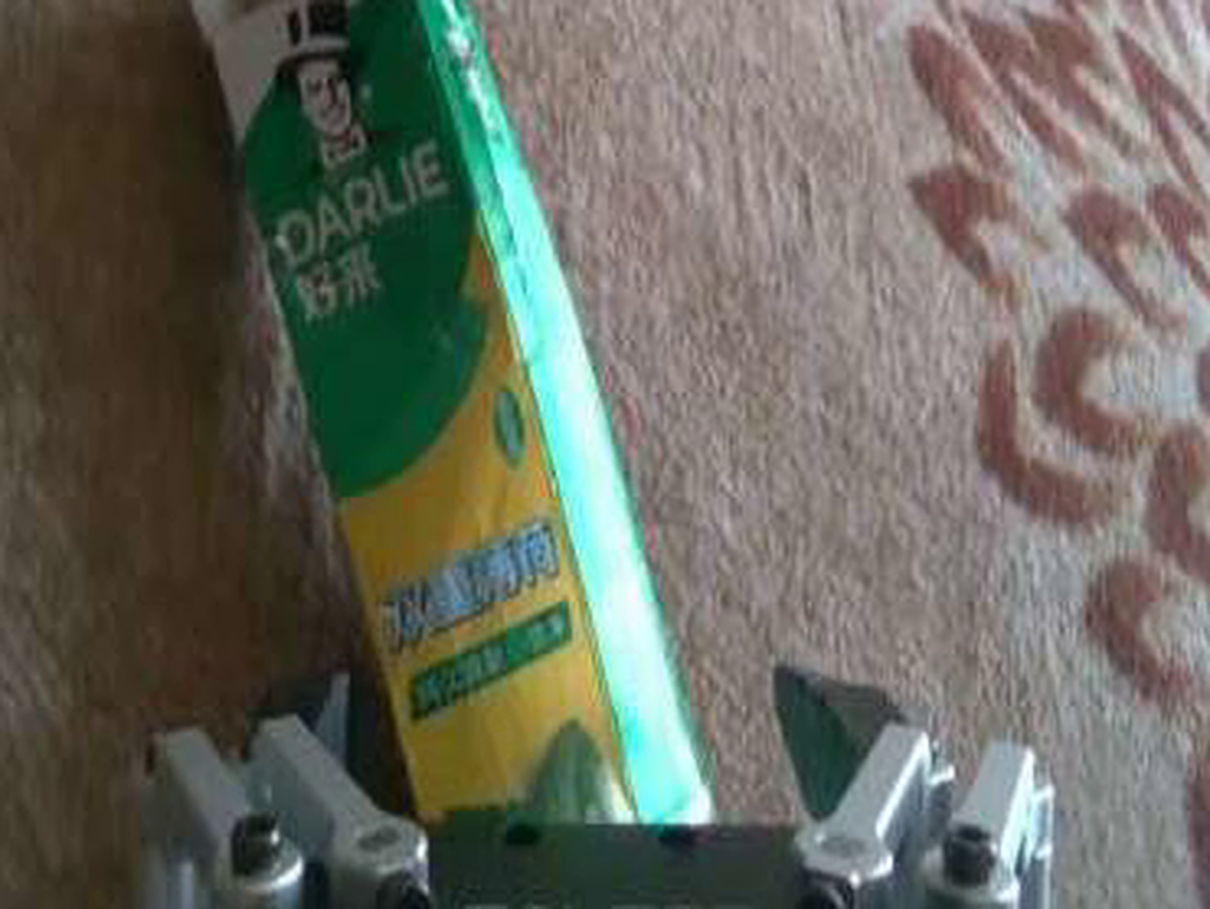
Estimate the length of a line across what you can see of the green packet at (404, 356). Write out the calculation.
Physical size ≈ 5.6 cm
Opposite edges: (304, 385), (572, 309)
Size in pixels = √((572 − 304)² + (385 − 309)²) = 279 px
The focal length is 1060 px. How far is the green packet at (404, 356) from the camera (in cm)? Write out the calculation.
Distance from the camera = focal length × physical size / size in pixels = 1060 × 5.6 / 279 = 21.3 cm
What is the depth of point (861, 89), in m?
0.38
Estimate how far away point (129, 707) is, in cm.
19.1
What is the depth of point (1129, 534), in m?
0.35
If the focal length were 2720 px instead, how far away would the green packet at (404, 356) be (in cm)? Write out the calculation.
Distance from the camera = focal length × physical size / size in pixels = 2720 × 5.6 / 279 = 54.6 cm
